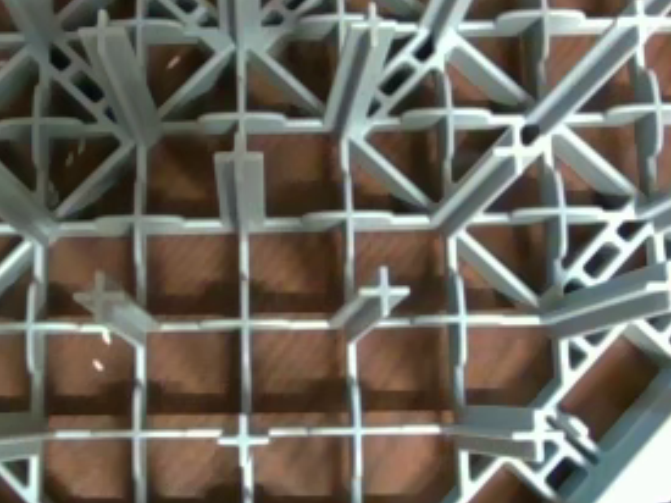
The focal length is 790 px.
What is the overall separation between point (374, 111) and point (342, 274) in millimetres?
64

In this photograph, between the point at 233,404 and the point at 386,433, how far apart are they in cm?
5.7

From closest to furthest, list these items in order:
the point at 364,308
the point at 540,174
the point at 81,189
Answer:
1. the point at 364,308
2. the point at 81,189
3. the point at 540,174

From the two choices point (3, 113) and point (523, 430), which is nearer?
point (523, 430)

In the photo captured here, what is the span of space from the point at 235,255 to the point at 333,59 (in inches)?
3.31

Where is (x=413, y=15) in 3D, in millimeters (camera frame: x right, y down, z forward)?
(29, -90, 314)

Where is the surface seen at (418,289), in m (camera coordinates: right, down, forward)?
(0.030, 0.014, 0.302)

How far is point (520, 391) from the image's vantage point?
30.2 cm

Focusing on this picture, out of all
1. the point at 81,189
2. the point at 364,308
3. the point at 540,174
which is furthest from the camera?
the point at 540,174

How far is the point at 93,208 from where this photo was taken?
0.292 m

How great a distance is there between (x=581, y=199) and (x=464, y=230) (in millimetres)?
48

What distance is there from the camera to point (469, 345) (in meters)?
0.302

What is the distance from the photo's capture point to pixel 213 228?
28.8cm

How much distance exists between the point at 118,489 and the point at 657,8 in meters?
0.257

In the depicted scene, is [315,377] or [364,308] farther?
[315,377]

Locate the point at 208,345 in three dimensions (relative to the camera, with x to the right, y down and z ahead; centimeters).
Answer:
(-4.8, 3.5, 29.1)

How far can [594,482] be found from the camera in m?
0.277

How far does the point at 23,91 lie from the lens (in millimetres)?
296

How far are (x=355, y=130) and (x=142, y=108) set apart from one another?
0.077m

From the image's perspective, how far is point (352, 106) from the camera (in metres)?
0.273

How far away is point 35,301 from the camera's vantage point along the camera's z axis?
0.269 m

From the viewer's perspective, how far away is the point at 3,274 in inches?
10.81
